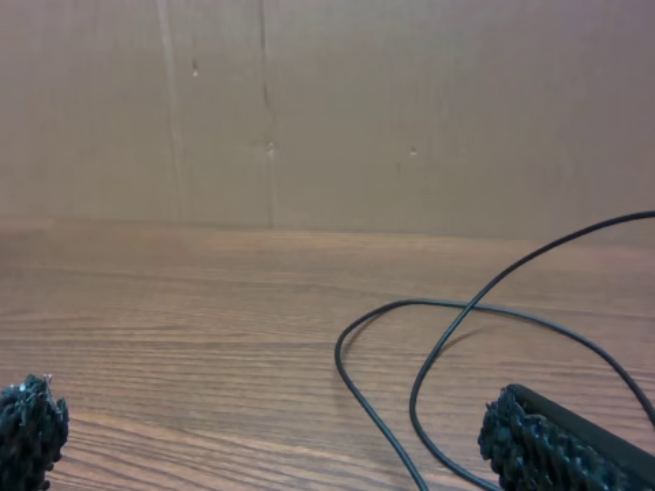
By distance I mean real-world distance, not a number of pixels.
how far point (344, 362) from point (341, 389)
3.4 cm.
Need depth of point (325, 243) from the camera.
60.6 cm.
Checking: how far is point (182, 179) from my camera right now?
64.5 cm.
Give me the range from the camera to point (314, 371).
37.6 cm.
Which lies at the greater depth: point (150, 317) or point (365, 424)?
Point (150, 317).
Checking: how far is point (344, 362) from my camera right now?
38.7 cm.
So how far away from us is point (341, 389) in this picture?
35.6 cm.
